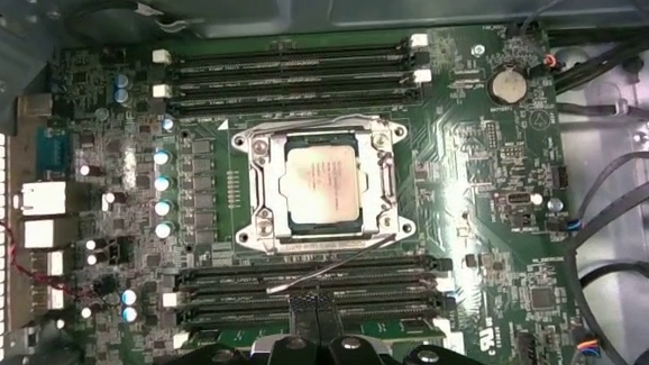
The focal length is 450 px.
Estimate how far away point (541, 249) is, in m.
0.255
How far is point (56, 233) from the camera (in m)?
0.235
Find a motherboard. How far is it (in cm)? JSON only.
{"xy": [243, 162], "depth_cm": 26.1}
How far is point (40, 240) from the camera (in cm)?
23.0
